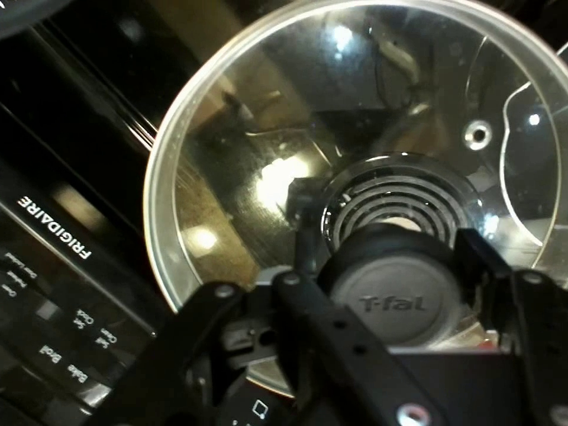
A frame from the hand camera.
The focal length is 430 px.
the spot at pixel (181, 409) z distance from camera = 81 millimeters.
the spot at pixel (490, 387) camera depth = 84 millimeters.
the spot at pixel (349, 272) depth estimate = 138 millimeters.
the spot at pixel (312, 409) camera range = 82 millimeters.
